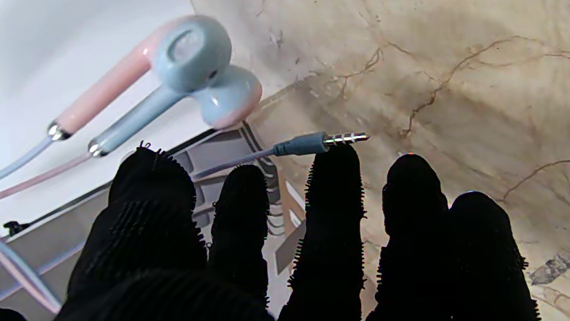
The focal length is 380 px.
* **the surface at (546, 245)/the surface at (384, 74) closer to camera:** surface at (546, 245)
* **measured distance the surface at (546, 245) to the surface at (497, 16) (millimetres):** 113
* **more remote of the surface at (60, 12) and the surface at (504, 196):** surface at (60, 12)
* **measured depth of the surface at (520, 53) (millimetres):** 130
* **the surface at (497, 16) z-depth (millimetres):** 131
